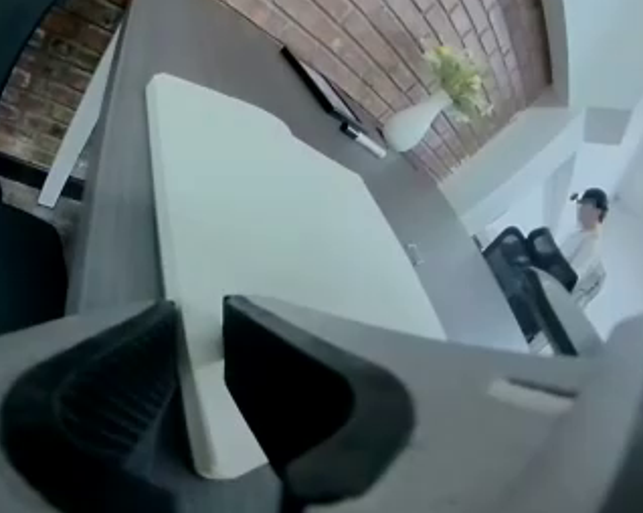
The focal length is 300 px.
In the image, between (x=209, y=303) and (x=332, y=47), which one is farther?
(x=332, y=47)

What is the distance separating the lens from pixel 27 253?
125 mm

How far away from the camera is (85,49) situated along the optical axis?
37.8cm

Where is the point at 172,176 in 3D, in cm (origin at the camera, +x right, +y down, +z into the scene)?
(-7.1, -3.7, 13.2)

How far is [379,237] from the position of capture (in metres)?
0.305

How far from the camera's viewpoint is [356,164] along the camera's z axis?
17.41 inches

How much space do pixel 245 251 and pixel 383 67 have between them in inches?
32.71

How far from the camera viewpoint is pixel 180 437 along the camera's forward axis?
4.65 inches

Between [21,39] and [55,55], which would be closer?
[21,39]

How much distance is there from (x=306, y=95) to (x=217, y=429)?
477mm

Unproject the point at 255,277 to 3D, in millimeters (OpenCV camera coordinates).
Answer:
(-32, 11, 155)

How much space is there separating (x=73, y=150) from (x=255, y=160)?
2.214 feet

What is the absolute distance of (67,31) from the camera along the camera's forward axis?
0.326 m

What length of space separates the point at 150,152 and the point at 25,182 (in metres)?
0.877

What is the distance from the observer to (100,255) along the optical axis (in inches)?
3.59

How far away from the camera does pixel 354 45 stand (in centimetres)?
67.0

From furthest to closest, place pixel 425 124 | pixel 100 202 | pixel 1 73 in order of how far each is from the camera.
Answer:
pixel 425 124 → pixel 1 73 → pixel 100 202

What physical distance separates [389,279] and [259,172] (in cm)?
14.7

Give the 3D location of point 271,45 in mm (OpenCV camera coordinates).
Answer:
(-73, -414, 511)

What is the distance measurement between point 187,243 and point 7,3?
34.1 centimetres

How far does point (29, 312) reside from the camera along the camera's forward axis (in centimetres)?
11.6

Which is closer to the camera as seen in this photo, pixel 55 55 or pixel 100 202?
pixel 100 202

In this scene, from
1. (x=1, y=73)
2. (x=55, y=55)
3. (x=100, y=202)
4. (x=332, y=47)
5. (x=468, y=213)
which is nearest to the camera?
(x=100, y=202)
